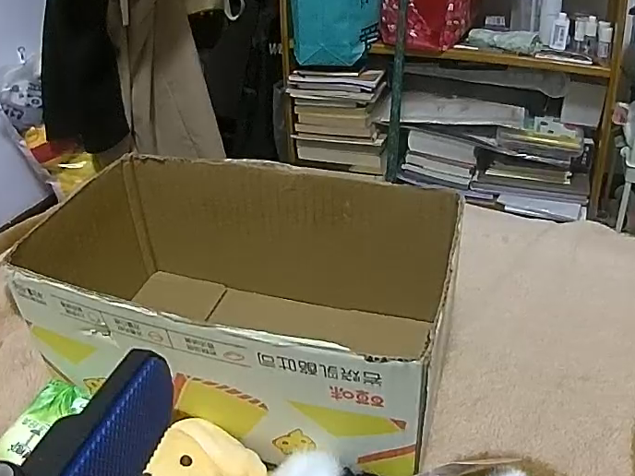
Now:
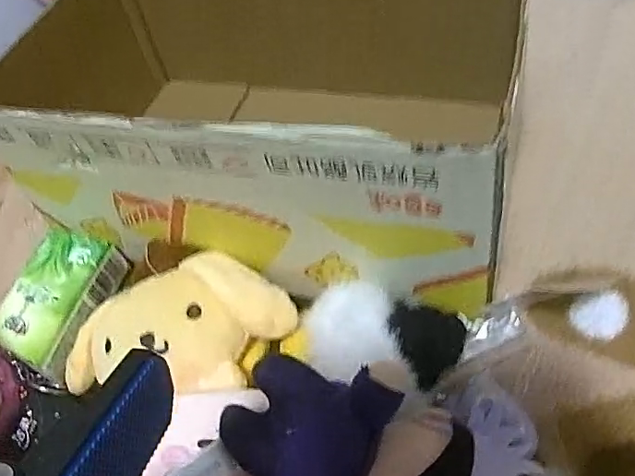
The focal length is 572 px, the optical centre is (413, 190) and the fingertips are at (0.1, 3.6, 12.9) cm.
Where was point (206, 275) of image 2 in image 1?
[195, 435]
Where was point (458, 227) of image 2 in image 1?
[394, 416]
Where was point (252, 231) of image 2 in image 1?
[236, 406]
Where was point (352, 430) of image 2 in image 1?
out of view
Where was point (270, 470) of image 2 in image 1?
out of view
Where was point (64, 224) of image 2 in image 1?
[68, 377]
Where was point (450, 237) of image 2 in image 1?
[388, 423]
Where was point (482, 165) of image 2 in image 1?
[413, 373]
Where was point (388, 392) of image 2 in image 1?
out of view
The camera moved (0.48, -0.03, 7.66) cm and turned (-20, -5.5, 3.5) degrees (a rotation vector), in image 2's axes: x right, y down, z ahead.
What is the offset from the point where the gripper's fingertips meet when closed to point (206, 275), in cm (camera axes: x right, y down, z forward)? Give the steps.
Match in image 1: (195, 435)
Lens distortion: too large to triangulate
Depth by eye: about 22.4 cm
Right of the camera: about -8.6 cm
Down from the camera: about 3.5 cm
From the fingertips = (right, down, depth) - fingertips = (-8.6, 3.5, 22.4) - (0.1, 3.6, 12.9) = (-8.7, -0.1, 9.5) cm
Between the fingers? no
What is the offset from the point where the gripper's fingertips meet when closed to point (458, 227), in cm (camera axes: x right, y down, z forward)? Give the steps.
Match in image 1: (394, 416)
Lens distortion: too large to triangulate
Depth by eye: about 19.0 cm
Right of the camera = (x - centre x) * depth / focal length = (458 - 413) * 19.0 / 572 = 1.5 cm
Down from the camera = (y - centre y) * depth / focal length = (227 - 190) * 19.0 / 572 = 1.2 cm
From the fingertips = (right, down, depth) - fingertips = (1.5, 1.2, 19.0) - (0.1, 3.6, 12.9) = (1.4, -2.4, 6.1) cm
Between the fingers? no
